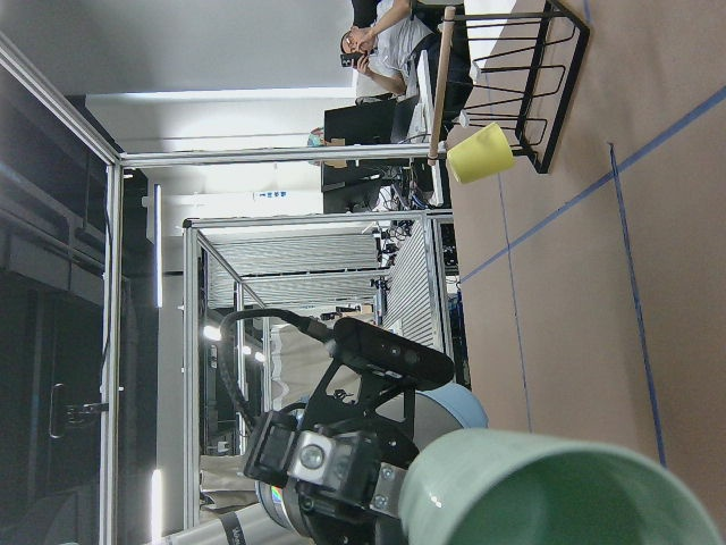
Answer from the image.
depth of the point at (592, 288)
=> Around 722 millimetres.
At what distance from the camera does the point at (641, 145) appear?
=> Around 593 millimetres.
Range to the point at (526, 252)?
=> Around 952 millimetres.
Is the point at (596, 441) more distant from the camera than 1700 millimetres? Yes or no?
=> No.
Estimate how far from the lens the point at (111, 307) is.
=> Around 1322 millimetres.
